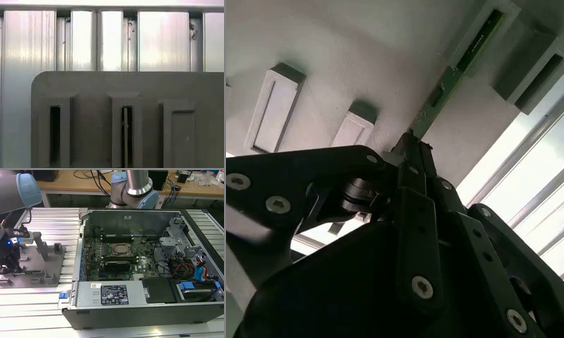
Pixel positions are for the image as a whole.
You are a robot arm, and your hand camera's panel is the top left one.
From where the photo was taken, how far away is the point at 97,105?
182mm

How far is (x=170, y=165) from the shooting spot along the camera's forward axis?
17.3 centimetres

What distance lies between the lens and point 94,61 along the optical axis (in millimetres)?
191

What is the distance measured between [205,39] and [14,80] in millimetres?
117

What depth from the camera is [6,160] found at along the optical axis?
0.185 m

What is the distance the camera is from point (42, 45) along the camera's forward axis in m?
0.190

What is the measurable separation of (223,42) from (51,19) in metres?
0.104

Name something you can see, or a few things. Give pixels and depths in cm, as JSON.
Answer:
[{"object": "grey holder", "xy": [211, 91], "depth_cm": 18.6}]

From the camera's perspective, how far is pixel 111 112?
169mm

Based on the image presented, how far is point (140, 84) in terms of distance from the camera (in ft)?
0.603

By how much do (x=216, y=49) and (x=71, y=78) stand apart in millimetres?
89

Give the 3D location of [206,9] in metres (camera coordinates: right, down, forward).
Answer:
(0.057, -0.045, 0.196)

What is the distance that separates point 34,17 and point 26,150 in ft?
0.257

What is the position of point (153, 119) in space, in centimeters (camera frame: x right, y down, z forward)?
(2.3, 2.0, 18.2)

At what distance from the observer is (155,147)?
0.596ft
